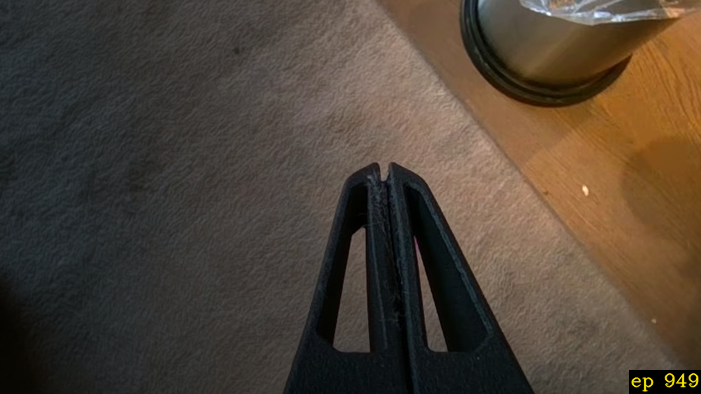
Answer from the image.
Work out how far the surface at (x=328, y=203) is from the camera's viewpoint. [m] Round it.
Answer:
about 0.68m
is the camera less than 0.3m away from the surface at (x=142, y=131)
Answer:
nope
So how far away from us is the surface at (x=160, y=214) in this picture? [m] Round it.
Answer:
about 0.67m
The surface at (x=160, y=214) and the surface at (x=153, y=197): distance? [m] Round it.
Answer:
about 0.02m
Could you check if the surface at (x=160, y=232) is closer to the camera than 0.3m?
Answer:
nope
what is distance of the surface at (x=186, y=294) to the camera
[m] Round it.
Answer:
about 0.65m
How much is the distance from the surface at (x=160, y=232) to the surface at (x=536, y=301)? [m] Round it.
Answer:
about 0.47m
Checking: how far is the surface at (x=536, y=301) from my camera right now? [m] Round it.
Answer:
about 0.68m
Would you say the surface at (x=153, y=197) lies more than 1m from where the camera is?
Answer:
nope
